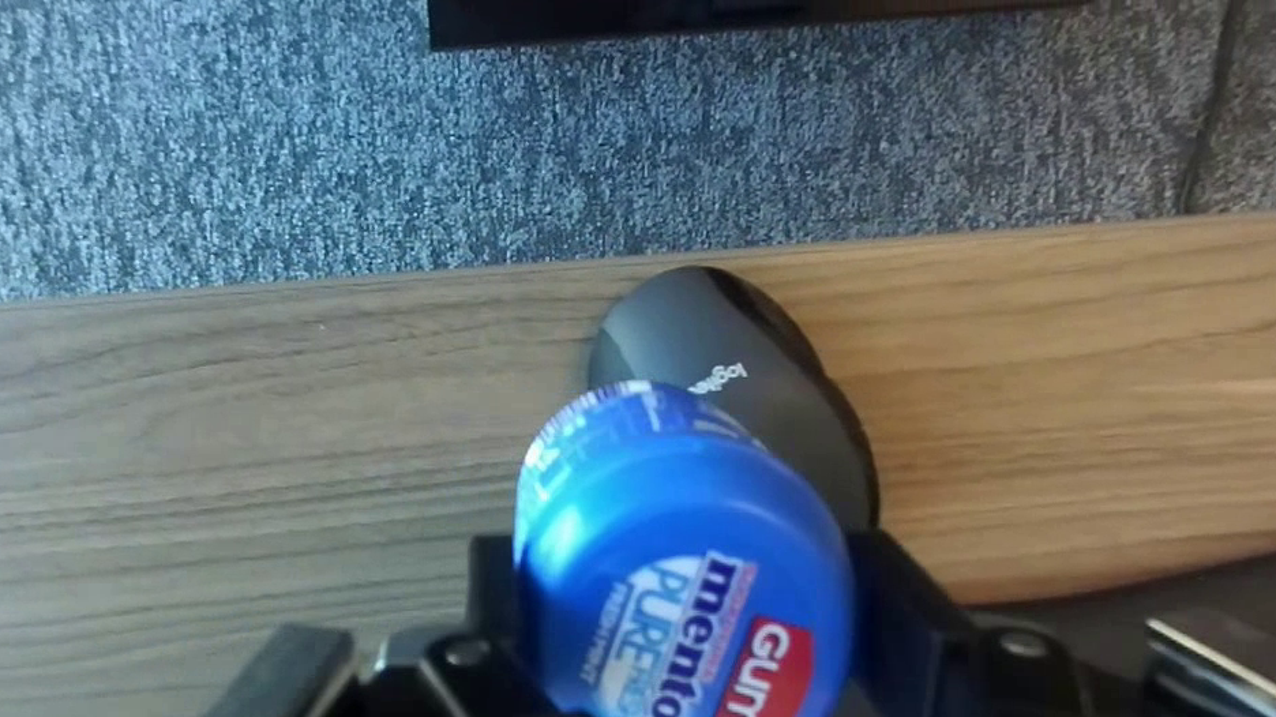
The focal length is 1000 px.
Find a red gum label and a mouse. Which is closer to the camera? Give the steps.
Red gum label: pixel (765, 684), depth ≈ 15.1 cm
Mouse: pixel (682, 327), depth ≈ 28.2 cm
Comparison: 15.1 < 28.2
Closer to the camera: red gum label
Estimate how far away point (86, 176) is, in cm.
102.8
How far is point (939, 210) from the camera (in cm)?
101.2
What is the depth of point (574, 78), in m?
0.999
